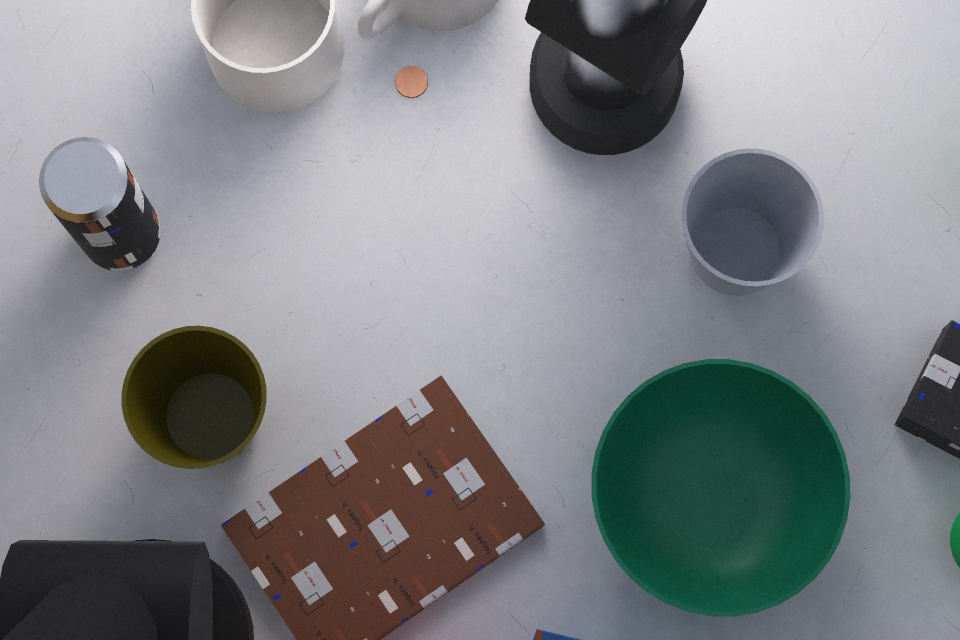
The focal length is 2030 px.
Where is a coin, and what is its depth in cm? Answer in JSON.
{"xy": [411, 81], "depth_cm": 136.1}
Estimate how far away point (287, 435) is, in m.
1.314
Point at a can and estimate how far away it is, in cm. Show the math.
Location: (100, 203)
Opposite edges: (67, 229), (134, 179)
Span in pixels = sqrt((134 - 67)**2 + (229 - 179)**2) = 84 px
Real span ~ 5.0 cm
Depth = focal length * real span / span in pixels = 2030 * 5.0 / 84 = 120.8 cm
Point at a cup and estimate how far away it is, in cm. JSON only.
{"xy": [751, 220], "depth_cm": 133.8}
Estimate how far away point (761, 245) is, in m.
1.334
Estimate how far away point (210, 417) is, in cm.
131.2
